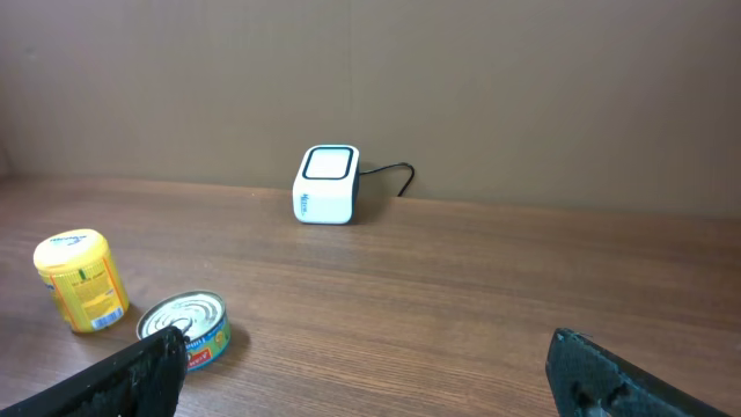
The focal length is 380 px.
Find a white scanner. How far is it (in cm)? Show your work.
Pixel: (325, 184)
Edge pixels: (294, 184), (358, 184)
Size in the image = 358 - 294 = 64 px
True size ≈ 9.4 cm
Depth = focal length * true size / size in the image = 380 * 9.4 / 64 = 55.8 cm
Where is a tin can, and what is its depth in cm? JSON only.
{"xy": [191, 312], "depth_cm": 34.5}
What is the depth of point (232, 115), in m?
0.68
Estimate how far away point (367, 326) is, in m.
0.36
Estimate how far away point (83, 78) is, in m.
0.72
